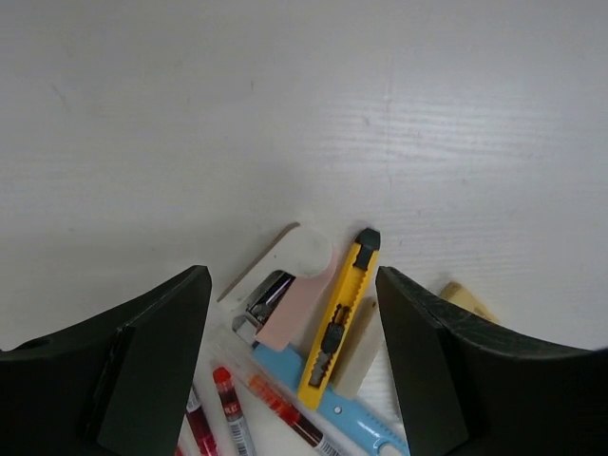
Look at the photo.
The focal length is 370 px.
In this image, how far are the gripper's fingertips from the yellow-black cutter? A rough figure will do. Write numbers in words. Answer: seventy-one millimetres
Left or right: which way must the jaws travel to line up with the light blue pen? Answer: right
How far does the arm still need to advance before the fingertips are even with the pink-and-white stapler? A rough figure will do. Write numbers in words. Answer: twenty-four millimetres
how much do we shift the wrist sideways to center the fingers on the pink-and-white stapler
A rough figure will do. Write numbers in words. Answer: left: six millimetres
